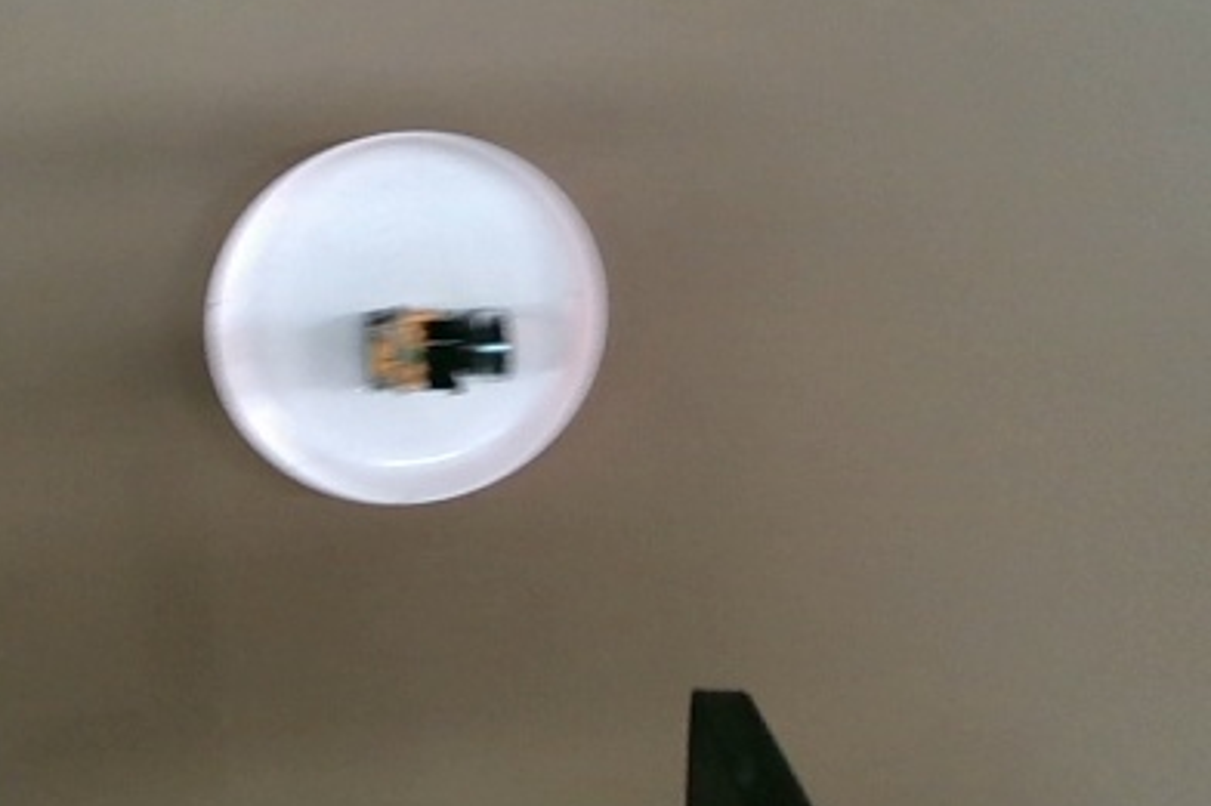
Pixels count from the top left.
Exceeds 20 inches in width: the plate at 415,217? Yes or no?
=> no
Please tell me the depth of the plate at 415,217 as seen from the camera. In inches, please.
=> 22.6
